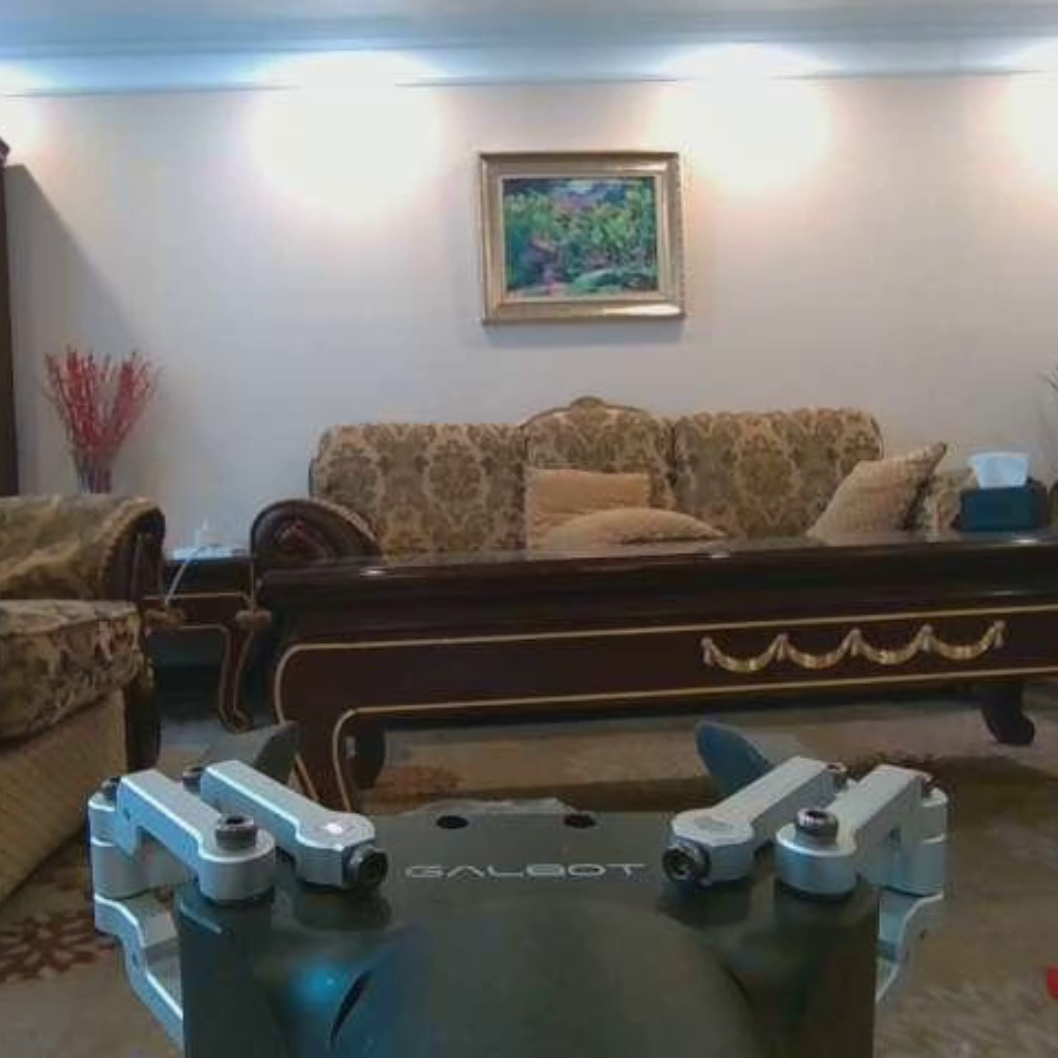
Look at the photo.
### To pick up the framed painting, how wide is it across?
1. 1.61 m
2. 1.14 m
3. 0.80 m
3

